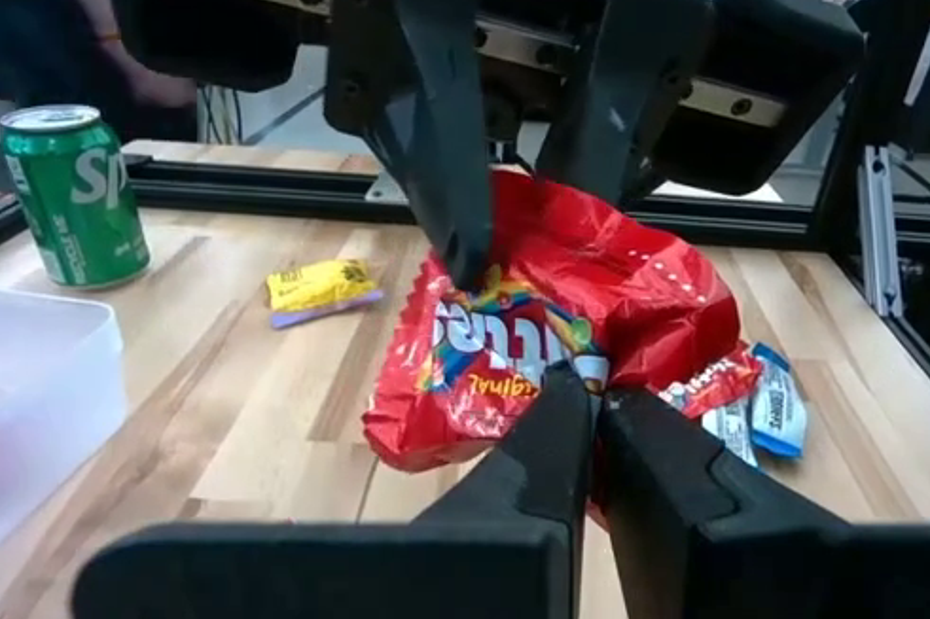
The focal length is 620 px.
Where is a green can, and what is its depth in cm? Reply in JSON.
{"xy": [78, 195], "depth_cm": 41.0}
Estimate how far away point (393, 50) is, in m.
0.141
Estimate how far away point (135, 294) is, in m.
0.449
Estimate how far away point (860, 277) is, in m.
0.547
